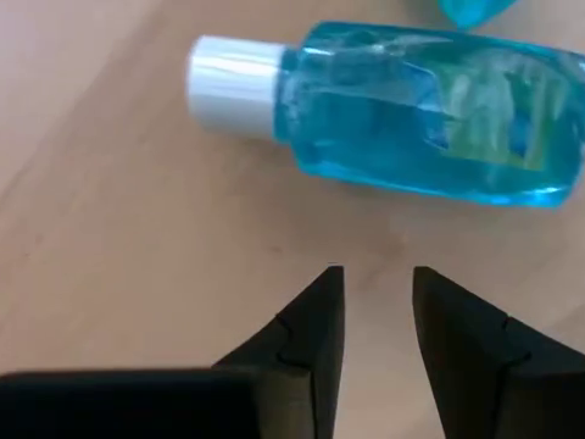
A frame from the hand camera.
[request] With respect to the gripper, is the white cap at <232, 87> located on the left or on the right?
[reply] Going by the photo, left.
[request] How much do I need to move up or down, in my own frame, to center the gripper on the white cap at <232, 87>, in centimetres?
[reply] Looks like 5.1 cm up.
